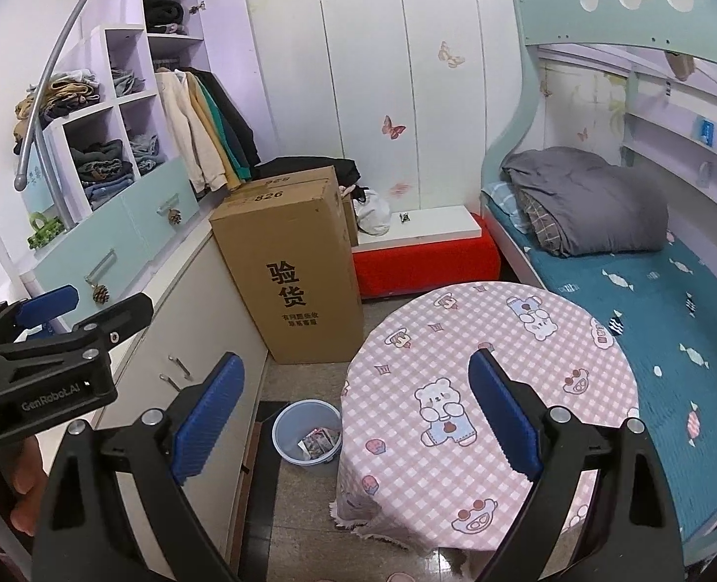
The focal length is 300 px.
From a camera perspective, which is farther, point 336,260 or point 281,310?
point 281,310

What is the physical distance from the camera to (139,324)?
0.119 meters

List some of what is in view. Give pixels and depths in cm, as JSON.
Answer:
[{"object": "tablecloth", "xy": [445, 361], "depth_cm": 53.0}]

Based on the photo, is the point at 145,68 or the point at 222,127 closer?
the point at 145,68

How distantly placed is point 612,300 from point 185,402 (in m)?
1.287

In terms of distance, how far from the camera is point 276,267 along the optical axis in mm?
1081

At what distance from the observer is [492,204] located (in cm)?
151.8

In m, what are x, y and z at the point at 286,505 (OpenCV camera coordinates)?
(-0.265, 0.813, 0.911)

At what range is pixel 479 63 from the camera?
1127 millimetres

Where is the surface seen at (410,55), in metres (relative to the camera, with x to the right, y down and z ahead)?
(0.259, -1.141, 1.134)

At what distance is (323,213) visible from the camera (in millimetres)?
943

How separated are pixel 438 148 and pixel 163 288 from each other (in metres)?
1.435

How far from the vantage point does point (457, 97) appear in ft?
4.144

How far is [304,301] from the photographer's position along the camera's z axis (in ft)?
3.909

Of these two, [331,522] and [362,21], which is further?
[362,21]

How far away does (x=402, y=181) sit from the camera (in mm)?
1579

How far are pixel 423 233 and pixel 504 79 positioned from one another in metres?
0.970

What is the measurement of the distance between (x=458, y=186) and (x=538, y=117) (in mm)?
656
